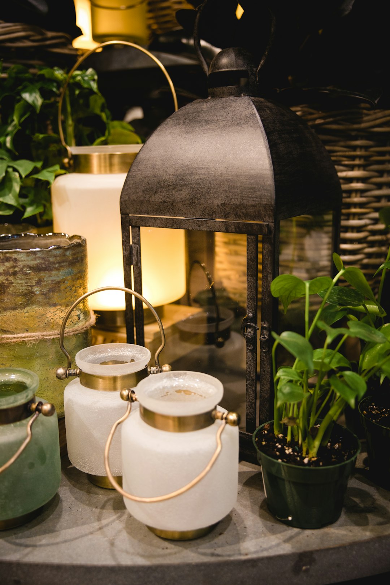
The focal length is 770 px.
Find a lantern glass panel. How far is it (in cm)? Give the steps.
Pixel: (206, 310)
Endpoints: (204, 231), (242, 426)
Apparent size = sqrt((242 - 204)^2 + (426 - 231)^2) = 199 px
True size ≈ 21.6 cm
Distance = focal length * true size / apparent size = 770 * 21.6 / 199 = 83.6 cm
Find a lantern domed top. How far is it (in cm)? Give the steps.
Pixel: (231, 156)
Endpoints: (133, 164), (327, 153)
Apparent size = sqrt((327 - 133)^2 + (164 - 153)^2) = 194 px
True size ≈ 19.9 cm
Distance = focal length * true size / apparent size = 770 * 19.9 / 194 = 79.0 cm
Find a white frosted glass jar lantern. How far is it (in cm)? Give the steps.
Pixel: (103, 216)
Endpoints: (70, 71), (154, 305)
Apparent size = sqrt((154 - 70)^2 + (305 - 71)^2) = 249 px
True size ≈ 30.2 cm
Distance = focal length * true size / apparent size = 770 * 30.2 / 249 = 93.4 cm
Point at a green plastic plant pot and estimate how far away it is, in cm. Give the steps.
Pixel: (307, 486)
Endpoints: (266, 502), (352, 469)
Apparent size = sqrt((352 - 266)^2 + (502 - 469)^2) = 92 px
True size ≈ 8.5 cm
Distance = focal length * true size / apparent size = 770 * 8.5 / 92 = 71.1 cm
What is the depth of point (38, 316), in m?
0.846
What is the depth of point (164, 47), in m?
1.054
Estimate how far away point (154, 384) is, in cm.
72.6
